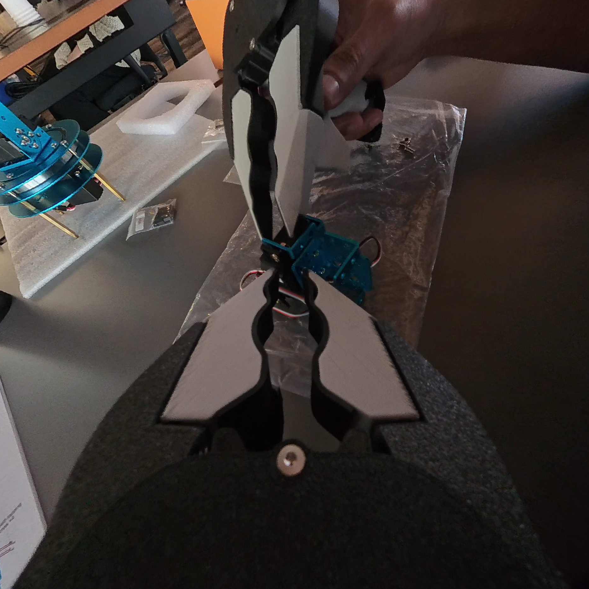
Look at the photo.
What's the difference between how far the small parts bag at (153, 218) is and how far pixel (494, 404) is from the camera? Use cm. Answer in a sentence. The additional distance from the camera to the small parts bag at (153, 218), beyond pixel (494, 404), is 15.1 centimeters.
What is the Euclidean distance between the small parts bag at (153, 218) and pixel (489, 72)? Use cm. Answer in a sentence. Measured point to point, the small parts bag at (153, 218) and pixel (489, 72) are 38.8 centimeters apart.
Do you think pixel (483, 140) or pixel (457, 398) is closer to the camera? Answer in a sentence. In this photo, of pixel (483, 140) and pixel (457, 398), the one closer to the camera is pixel (457, 398).
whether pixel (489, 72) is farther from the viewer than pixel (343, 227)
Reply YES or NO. YES
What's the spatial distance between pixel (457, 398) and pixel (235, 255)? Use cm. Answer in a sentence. A straight line from pixel (457, 398) to pixel (235, 255) would be 20.0 centimeters long.
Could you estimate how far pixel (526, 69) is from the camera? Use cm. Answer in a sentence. The camera is separated from pixel (526, 69) by 24.9 centimeters.
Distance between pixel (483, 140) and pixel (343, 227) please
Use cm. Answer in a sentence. The actual distance between pixel (483, 140) and pixel (343, 227) is close to 14.5 centimeters.
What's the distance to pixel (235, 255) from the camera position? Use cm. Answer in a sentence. Pixel (235, 255) appears at a camera distance of 23.1 centimeters.
